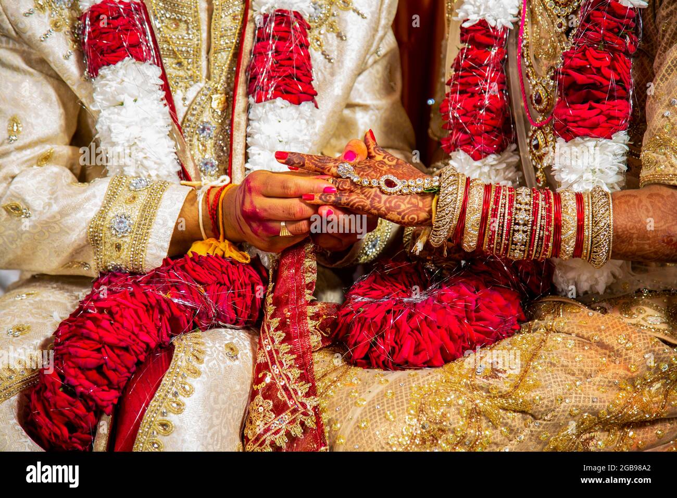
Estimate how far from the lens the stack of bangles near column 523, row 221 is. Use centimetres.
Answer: 87 centimetres
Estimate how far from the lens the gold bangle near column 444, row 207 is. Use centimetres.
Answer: 88 centimetres
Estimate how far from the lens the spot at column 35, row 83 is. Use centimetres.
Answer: 107 centimetres
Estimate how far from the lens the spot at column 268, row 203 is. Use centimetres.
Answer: 93 centimetres
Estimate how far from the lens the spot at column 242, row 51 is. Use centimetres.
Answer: 109 centimetres
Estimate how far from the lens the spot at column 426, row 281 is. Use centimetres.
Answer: 99 centimetres
